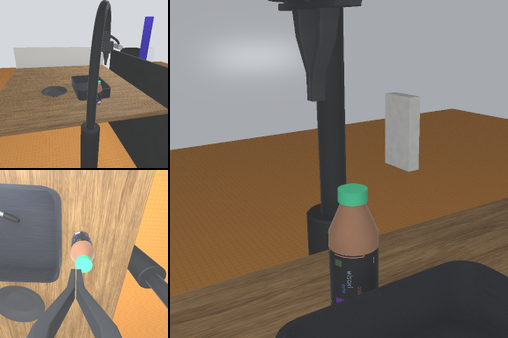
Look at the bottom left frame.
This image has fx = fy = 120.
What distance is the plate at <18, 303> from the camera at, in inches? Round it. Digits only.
17
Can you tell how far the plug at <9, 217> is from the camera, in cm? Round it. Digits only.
30
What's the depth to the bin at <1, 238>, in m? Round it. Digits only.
0.33
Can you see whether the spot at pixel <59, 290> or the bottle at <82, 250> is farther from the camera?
spot at pixel <59, 290>
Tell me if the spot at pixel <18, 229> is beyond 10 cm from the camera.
Yes.
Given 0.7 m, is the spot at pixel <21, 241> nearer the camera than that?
Yes.
